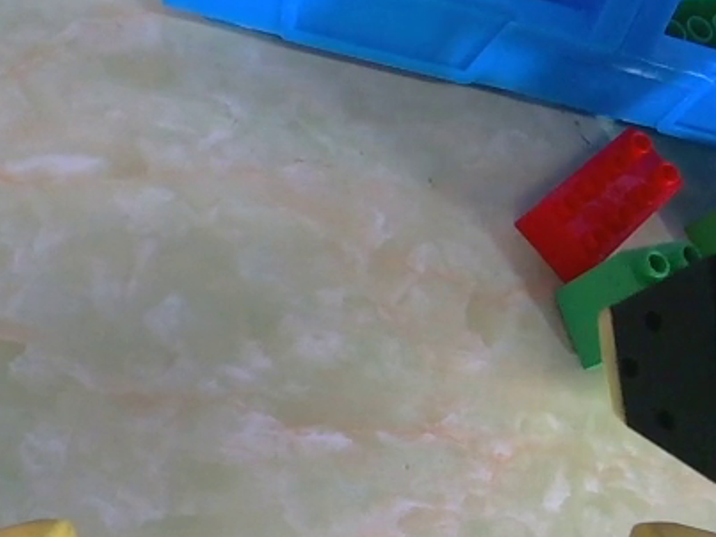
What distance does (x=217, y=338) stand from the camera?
0.22 metres

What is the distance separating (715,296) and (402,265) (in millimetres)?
109

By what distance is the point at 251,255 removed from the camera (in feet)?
0.77

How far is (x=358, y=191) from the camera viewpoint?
0.26 m

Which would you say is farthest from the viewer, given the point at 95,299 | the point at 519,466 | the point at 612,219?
the point at 612,219

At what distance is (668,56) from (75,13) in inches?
8.34

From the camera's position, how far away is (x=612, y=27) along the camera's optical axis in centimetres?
23.9

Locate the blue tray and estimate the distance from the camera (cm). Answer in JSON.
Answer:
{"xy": [379, 4], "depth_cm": 23.2}

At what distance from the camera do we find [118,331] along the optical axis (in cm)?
21.2

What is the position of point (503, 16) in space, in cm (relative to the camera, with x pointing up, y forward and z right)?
(8.3, 23.5, 4.8)

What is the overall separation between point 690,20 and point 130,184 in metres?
0.25

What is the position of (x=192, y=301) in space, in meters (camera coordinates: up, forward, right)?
(-0.011, 0.223, -0.053)

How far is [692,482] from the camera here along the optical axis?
0.833 feet

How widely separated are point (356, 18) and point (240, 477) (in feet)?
0.50

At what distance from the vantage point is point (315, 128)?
0.26 m

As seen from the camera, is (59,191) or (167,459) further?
(59,191)

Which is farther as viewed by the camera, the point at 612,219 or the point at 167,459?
the point at 612,219

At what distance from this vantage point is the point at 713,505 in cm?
25.3
